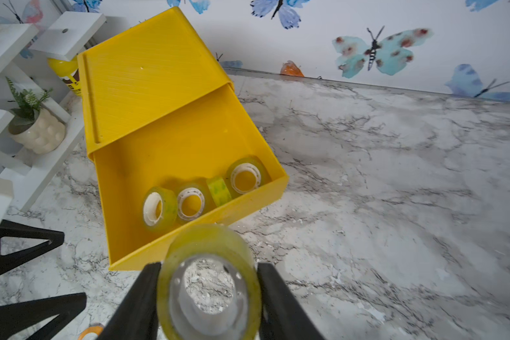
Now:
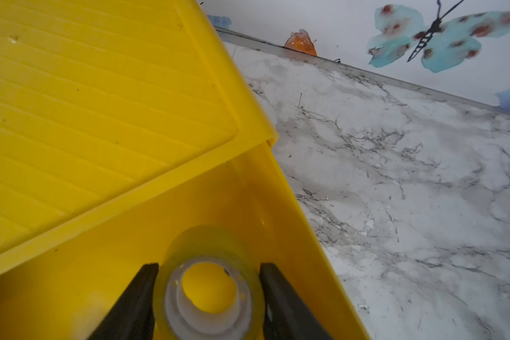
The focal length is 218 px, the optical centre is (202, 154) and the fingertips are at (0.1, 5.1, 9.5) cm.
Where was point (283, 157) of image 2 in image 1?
[278, 140]
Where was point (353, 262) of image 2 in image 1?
[332, 203]
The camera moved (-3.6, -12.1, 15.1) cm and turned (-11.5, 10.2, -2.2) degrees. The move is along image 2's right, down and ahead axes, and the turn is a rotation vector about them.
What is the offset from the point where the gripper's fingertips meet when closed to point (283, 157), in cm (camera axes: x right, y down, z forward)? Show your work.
Same point in image 1: (278, 140)
Lens distortion: small
Corrected for the turn = (278, 140) rotated by (11.5, -10.2, 2.2) degrees = (239, 99)
Parallax in y = 99 - 157 = -58 px
Pixels from centre = 99 - 154 = -55 px
Depth = (focal length * move down - pixels from centre * move ahead) / parallax = (218 * (-12.1) - (-55) * 15.1) / (-58) = (-2637.8 - (-830.5)) / (-58) = -1807.3 / (-58) = 31.2 cm
Right of the camera ≈ 11.5 cm
Down from the camera ≈ 0.3 cm
From the fingertips = (right, down, depth) - fingertips = (11.5, 0.3, 31.2) - (0.1, 5.1, 9.5) = (11.4, -4.8, 21.7) cm
Would closing now pinch that exact spot? no
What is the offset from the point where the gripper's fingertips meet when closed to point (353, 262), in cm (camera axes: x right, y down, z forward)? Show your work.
Same point in image 1: (332, 203)
Lens distortion: small
Corrected for the turn = (332, 203) rotated by (11.5, -10.2, 2.2) degrees = (281, 160)
Parallax in y = 160 - 262 = -102 px
Pixels from centre = 160 - 154 = 6 px
Depth = (focal length * move down - pixels from centre * move ahead) / parallax = (218 * (-12.1) - 6 * 15.1) / (-102) = (-2637.8 - 90.6) / (-102) = -2728.4 / (-102) = 26.7 cm
Right of the camera ≈ 18.5 cm
Down from the camera ≈ 12.4 cm
From the fingertips = (right, down, depth) - fingertips = (18.5, 12.4, 26.7) - (0.1, 5.1, 9.5) = (18.4, 7.3, 17.2) cm
Would closing now pinch that exact spot? no
